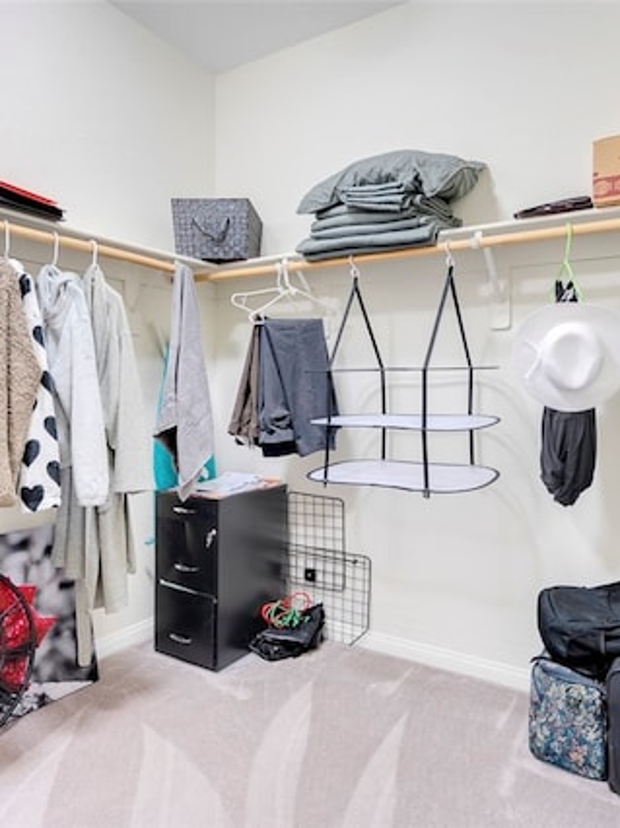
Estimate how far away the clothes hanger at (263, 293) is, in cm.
290.4
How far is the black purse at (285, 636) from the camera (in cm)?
255.9
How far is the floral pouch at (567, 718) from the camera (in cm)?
179.2
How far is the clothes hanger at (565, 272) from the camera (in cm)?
201.0
